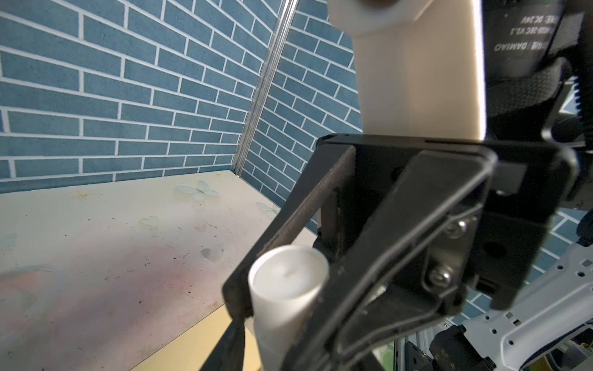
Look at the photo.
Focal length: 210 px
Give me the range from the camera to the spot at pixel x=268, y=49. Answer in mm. 687 millimetres
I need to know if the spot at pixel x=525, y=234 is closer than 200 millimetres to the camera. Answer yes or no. Yes
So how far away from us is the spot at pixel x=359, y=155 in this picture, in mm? 99 millimetres
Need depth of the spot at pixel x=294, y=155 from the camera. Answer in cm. 75.3 centimetres
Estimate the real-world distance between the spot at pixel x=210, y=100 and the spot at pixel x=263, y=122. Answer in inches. 8.7 inches
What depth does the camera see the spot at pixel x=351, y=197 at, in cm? 10.7 centimetres
